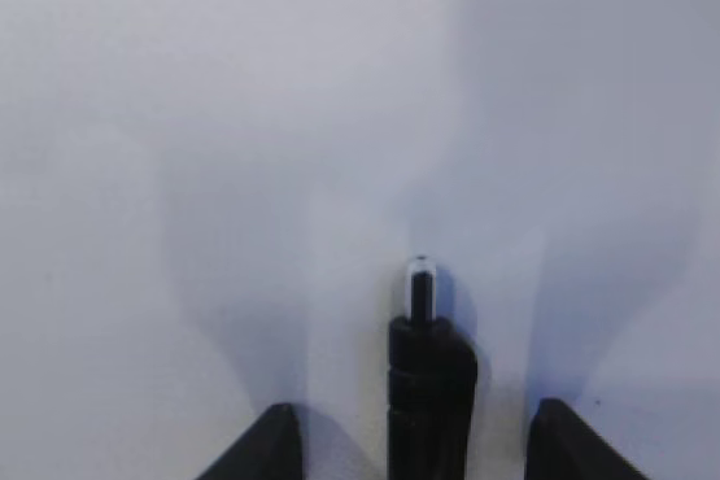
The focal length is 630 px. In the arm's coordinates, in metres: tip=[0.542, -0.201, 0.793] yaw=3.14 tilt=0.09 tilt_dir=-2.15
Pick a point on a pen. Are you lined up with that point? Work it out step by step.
Pen: pixel (428, 428)
Spot straight below the gripper: (411, 420)
Offset right in the image: about 0.003 m
Offset up in the image: about 0.003 m
Image right, in the arm's axes = (cos(yaw), sin(yaw)) = (cos(3.14), sin(3.14)) = (-1.000, 0.002)
Image up, in the arm's axes = (-sin(yaw), cos(yaw)) = (-0.002, -1.000)
Move = offset right * image right + offset up * image up = 0.003 * (-1.000, 0.002) + 0.003 * (-0.002, -1.000) = (-0.003, -0.003) m
Target = tip + move = (0.542, -0.201) + (-0.003, -0.003) = (0.539, -0.204) m
Distance to move = sqrt((-0.003)^2 + (-0.003)^2) = 0.004 m
Lined up (within 0.02 m)? 0.004 < 0.02, so yes
